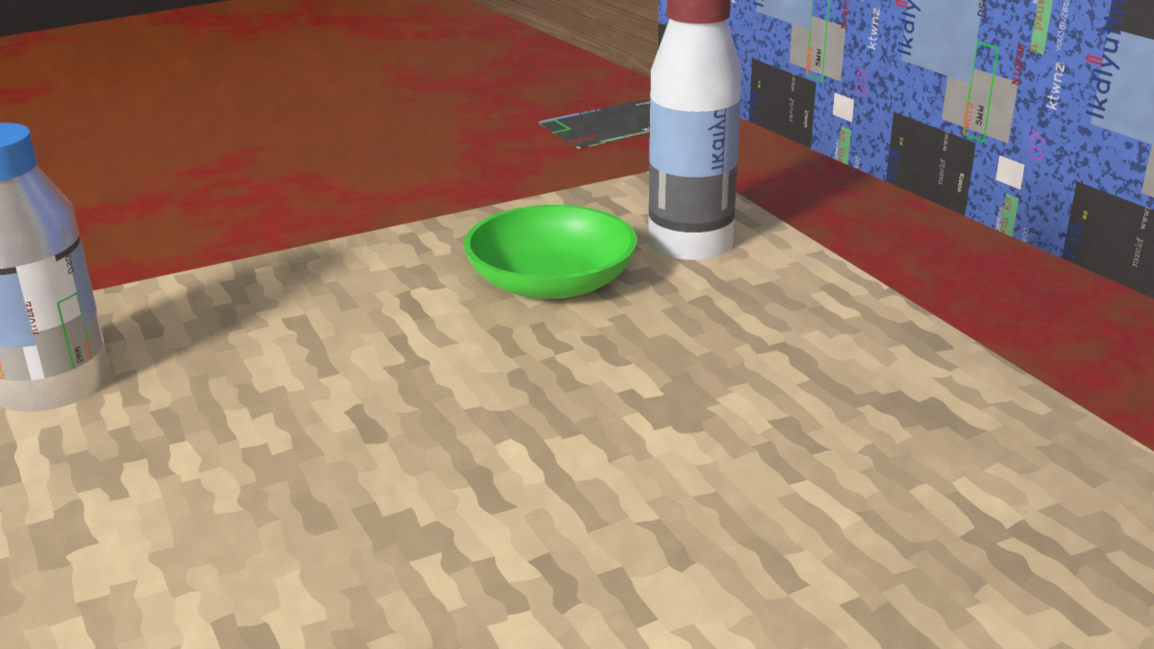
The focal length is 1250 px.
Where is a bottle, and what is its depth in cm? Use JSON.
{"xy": [694, 132], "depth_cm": 59.5}
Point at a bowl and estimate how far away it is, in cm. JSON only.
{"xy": [550, 250], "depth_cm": 62.9}
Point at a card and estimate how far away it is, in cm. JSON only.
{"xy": [602, 124], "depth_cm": 79.7}
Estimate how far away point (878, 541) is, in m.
0.434
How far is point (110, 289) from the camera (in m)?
0.608
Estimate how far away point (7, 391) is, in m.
0.510
